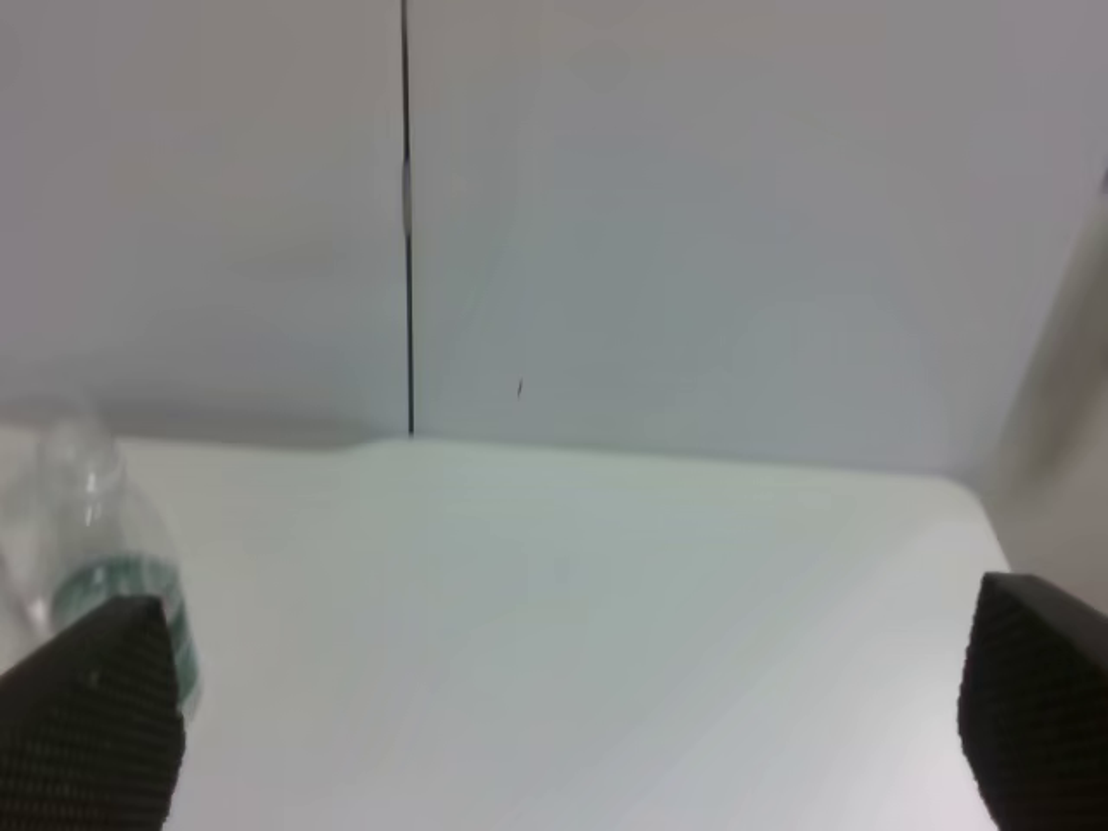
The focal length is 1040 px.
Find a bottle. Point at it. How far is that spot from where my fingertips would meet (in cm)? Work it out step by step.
Where the fingertips would meet: at (591, 690), depth ≈ 12.0 cm
Bottle: at (106, 546), depth ≈ 60.3 cm
Ahead = object depth - fingertip depth = 60.3 - 12.0 = 48.3 cm
Right of the fingertips ≈ -25.9 cm
Down from the fingertips ≈ 4.0 cm
Total distance = sqrt(ahead^2 + right^2 + down^2) = sqrt(48.3^2 + (-25.9)^2 + 4.0^2) = 55.0 cm
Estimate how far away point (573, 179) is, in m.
0.62
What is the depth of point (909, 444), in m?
0.73
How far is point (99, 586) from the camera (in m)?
0.57
